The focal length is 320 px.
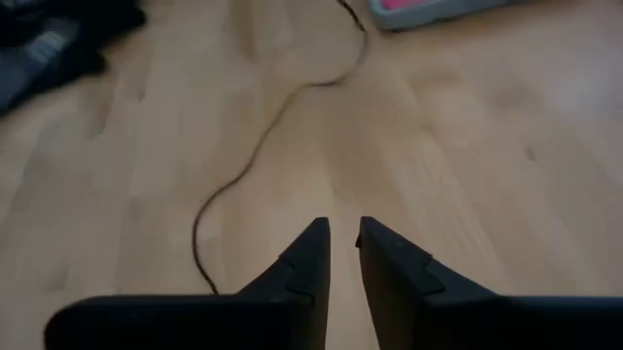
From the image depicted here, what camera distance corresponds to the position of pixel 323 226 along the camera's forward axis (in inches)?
3.79

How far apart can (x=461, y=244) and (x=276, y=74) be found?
230 mm

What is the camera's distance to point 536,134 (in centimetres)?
22.4

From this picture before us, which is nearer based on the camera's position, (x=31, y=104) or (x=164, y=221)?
(x=164, y=221)

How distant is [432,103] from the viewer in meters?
0.258

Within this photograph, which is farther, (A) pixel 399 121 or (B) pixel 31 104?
(B) pixel 31 104

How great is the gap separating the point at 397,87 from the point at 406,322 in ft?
0.797

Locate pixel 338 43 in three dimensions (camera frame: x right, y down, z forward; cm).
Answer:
(2.5, -13.6, 32.5)

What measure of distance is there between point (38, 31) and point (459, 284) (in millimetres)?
580

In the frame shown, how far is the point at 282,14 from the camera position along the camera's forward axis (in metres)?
0.376

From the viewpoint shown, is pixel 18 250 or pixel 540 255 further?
pixel 18 250

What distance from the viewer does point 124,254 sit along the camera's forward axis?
245mm

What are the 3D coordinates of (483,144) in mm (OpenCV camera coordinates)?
(123, -23, 229)

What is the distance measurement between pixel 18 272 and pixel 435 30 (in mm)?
423

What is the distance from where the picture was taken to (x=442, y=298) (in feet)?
0.182

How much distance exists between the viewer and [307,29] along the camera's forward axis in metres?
0.349

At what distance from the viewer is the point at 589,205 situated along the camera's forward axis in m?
0.192

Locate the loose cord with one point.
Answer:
(243, 170)
